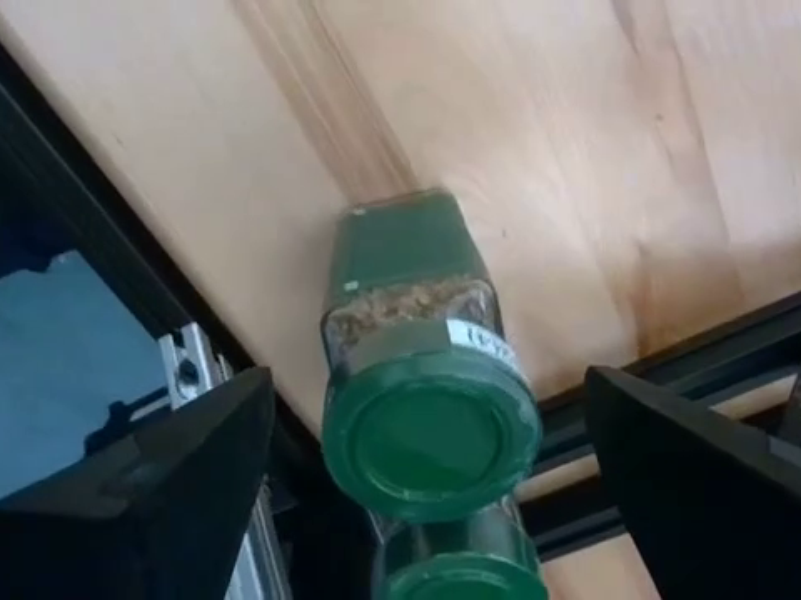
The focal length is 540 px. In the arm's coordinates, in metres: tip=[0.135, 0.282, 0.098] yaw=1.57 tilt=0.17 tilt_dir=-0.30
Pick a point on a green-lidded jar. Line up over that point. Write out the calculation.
Green-lidded jar: at (429, 435)
Spot straight below the gripper: (437, 391)
Error right in the picture ≈ -0.001 m
Error up in the picture ≈ -0.009 m
Picture right, in the arm's axes = (cos(yaw), sin(yaw)) = (cos(1.57), sin(1.57)) = (0.001, 1.000)
Picture up, in the arm's axes = (-sin(yaw), cos(yaw)) = (-1.000, 0.001)
Move = error right × picture right + error up × picture up = -0.001 × (0.001, 1.000) + (-0.009) × (-1.000, 0.001) = (0.009, -0.001) m
Goal = tip + move = (0.135, 0.282) + (0.009, -0.001) = (0.144, 0.281) m
Length of the move = √(0.009² + (-0.001)²) = 0.009 m
Lined up to begin with (within 0.02 m)? 0.009 < 0.02, so yes
